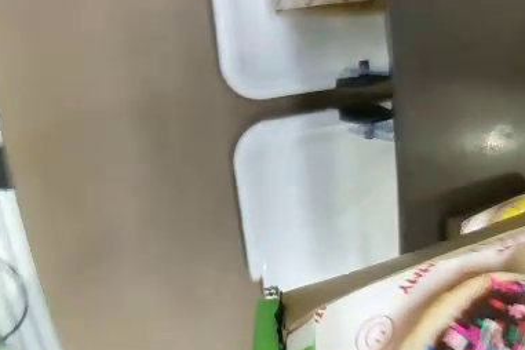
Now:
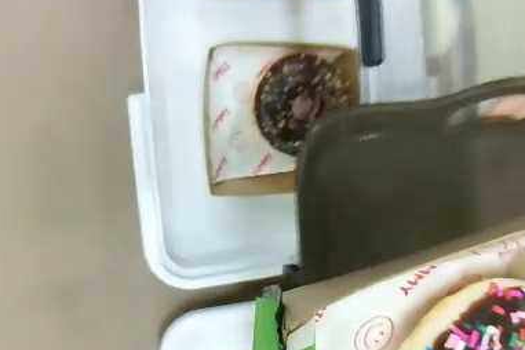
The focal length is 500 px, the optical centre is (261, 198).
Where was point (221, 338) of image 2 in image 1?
[285, 149]
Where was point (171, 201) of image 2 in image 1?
[242, 24]
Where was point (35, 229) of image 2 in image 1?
[121, 53]
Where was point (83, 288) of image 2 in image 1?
[164, 106]
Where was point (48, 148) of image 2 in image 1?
out of view
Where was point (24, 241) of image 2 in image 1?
[110, 65]
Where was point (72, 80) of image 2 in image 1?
out of view
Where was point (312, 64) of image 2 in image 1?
out of view
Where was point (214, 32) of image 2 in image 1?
out of view
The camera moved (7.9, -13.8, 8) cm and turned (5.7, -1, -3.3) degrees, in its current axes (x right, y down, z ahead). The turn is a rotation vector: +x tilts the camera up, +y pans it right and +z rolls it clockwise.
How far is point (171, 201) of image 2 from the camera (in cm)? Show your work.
In image 1: (242, 24)
Lens distortion: too large to triangulate
Estimated depth ≈ 44.9 cm
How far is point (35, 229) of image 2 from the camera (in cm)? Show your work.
In image 1: (121, 53)
Lens distortion: too large to triangulate
Estimated depth ≈ 43.1 cm
